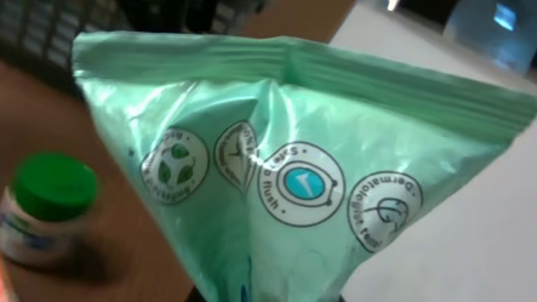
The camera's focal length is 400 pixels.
Question: Which of the image's two halves, left or right, should you print if you want the green-lidded jar in the print?
Answer: left

Question: Is a right pan the correct fix for the green-lidded jar being off-centre?
Answer: no

